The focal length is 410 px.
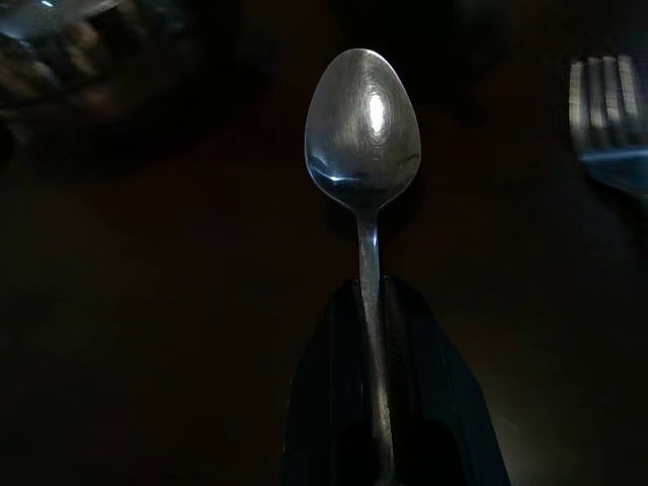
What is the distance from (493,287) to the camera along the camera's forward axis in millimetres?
117

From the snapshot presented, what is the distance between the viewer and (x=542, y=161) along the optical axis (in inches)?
5.39

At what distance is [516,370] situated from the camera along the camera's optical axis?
104mm

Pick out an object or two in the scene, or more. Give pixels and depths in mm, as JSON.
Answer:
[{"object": "silver spoon", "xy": [363, 126], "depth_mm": 119}]

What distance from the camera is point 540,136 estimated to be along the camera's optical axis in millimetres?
142

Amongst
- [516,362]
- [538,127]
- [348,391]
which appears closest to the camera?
[348,391]

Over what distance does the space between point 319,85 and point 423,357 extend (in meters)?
0.093

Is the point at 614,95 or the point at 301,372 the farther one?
the point at 614,95

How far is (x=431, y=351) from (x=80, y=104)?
18.3 cm

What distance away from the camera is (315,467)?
6.2 centimetres

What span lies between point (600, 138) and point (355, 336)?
10.9 centimetres

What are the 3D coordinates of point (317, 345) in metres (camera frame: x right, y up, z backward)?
(-0.001, -0.022, -0.083)

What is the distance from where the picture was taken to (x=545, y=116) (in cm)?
14.6

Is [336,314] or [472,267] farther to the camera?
[472,267]

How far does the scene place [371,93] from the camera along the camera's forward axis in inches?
4.80

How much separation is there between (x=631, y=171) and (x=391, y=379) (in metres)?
0.102

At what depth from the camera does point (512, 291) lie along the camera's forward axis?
0.115 meters

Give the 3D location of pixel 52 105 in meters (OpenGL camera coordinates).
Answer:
(-0.118, 0.058, -0.182)
